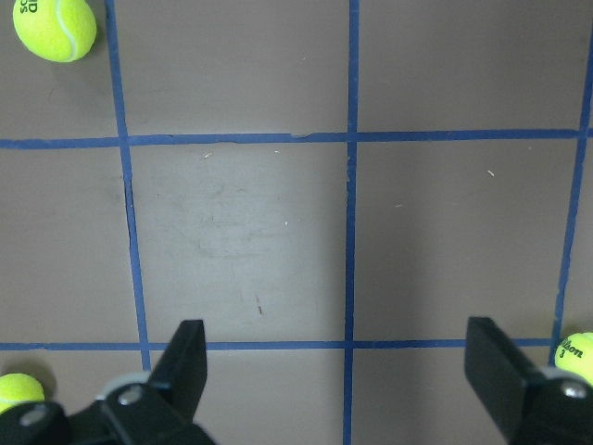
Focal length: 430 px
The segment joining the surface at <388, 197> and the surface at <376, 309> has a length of 13.0cm.
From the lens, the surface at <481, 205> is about 46.6cm away.
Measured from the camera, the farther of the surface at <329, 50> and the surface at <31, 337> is the surface at <31, 337>.
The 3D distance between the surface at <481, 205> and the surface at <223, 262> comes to 28.8cm.
